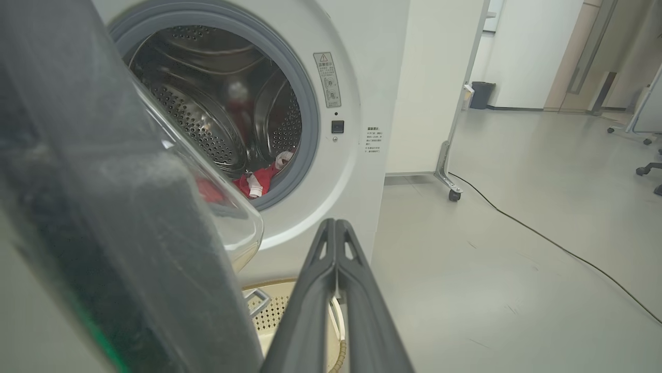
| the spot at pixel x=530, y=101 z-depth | 2.89 m |
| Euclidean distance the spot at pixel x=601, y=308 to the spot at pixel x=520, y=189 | 0.74 m |
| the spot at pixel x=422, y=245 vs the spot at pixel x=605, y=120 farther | the spot at pixel x=605, y=120 |
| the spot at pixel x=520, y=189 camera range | 1.27 m |
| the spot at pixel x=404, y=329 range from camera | 0.60 m |
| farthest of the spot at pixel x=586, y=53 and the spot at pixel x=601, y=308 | the spot at pixel x=586, y=53 |
